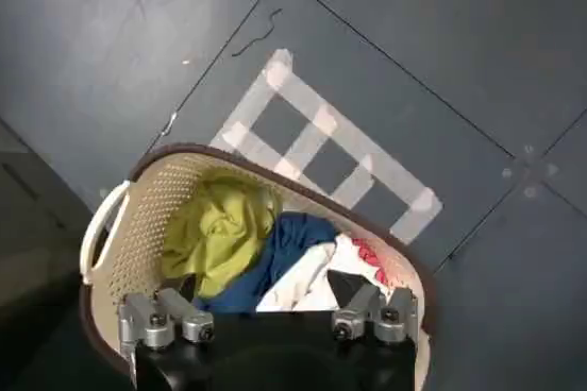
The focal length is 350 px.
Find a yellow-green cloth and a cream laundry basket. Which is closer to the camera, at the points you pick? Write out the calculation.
Yellow-green cloth: pixel (219, 227), depth ~ 54.0 cm
Cream laundry basket: pixel (119, 269), depth ~ 48.1 cm
Depths: 48.1 < 54.0
Answer: cream laundry basket
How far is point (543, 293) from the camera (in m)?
0.595
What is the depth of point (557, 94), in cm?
55.5
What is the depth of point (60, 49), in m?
0.649
